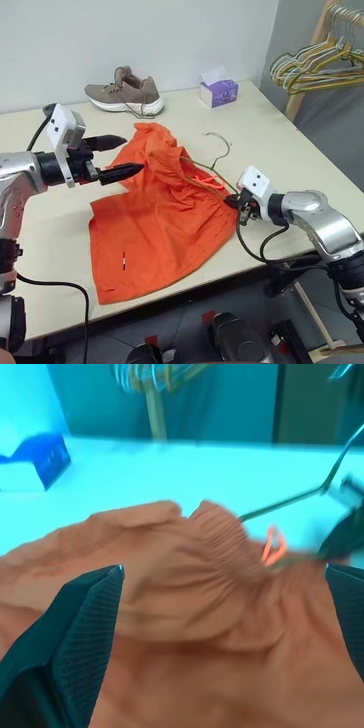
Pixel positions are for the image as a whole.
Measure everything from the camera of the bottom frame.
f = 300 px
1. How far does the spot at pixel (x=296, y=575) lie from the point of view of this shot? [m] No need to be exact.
0.28 m
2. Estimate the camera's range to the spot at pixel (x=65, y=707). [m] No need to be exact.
0.06 m
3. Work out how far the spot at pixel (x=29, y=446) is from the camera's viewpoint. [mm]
595 mm
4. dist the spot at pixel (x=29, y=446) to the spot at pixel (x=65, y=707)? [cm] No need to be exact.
64 cm
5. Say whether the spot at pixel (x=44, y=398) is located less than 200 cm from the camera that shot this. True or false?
True
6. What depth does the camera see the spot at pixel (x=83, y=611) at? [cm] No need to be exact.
7 cm
